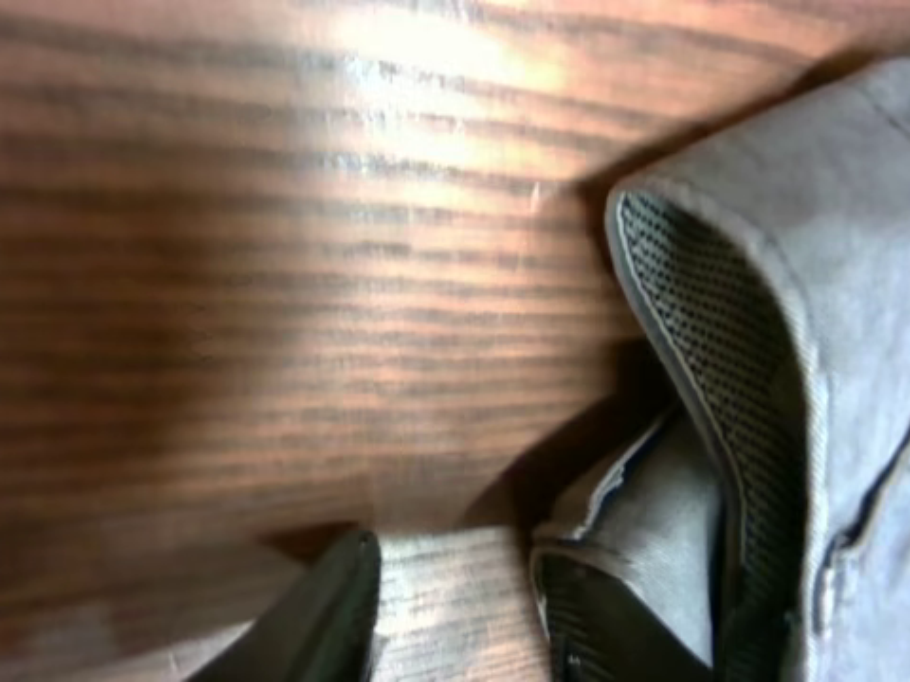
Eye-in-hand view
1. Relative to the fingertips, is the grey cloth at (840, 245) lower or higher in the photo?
Higher.
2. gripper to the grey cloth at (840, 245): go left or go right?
Right.
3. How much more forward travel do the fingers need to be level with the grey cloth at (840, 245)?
0.028 meters.
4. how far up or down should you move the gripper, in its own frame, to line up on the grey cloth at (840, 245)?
0.042 meters up.
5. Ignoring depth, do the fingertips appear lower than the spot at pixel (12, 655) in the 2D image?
No.
